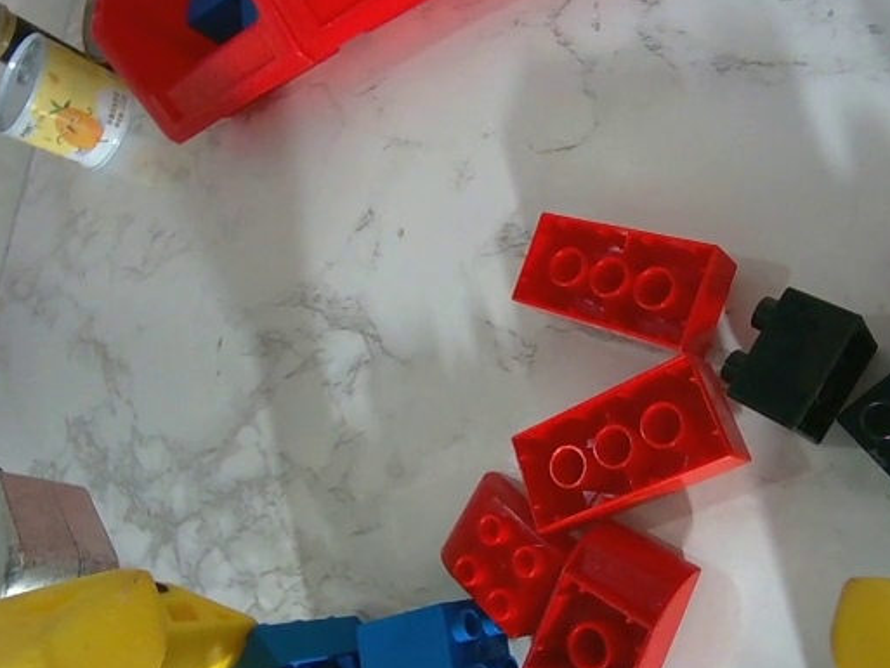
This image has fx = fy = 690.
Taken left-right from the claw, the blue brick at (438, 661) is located two centimetres left.
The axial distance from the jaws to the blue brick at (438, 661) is eight centimetres.
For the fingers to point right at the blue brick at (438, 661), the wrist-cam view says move down.
